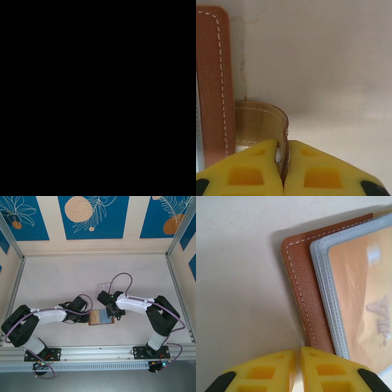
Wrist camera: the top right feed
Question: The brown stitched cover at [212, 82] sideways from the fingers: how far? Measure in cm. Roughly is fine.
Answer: left: 3

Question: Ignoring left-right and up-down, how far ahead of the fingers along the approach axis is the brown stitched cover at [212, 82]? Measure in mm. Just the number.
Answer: 17

